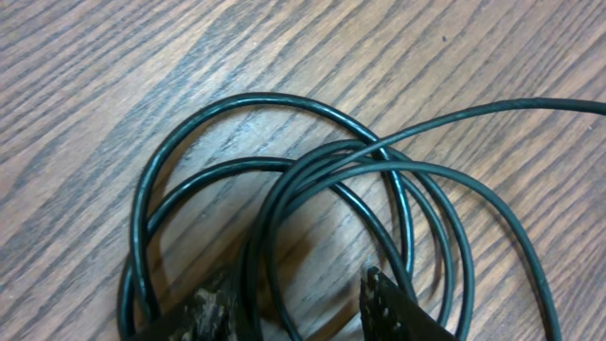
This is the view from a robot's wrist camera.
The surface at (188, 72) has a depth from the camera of 0.122 m.
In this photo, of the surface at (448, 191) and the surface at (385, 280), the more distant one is the surface at (448, 191).
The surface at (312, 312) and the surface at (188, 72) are 0.107 m apart.
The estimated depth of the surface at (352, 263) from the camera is 0.124 m.
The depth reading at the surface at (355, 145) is 0.125 m.
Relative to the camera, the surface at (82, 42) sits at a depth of 0.117 m.
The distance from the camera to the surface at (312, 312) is 0.120 m.
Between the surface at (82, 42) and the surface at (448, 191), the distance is 0.160 m.
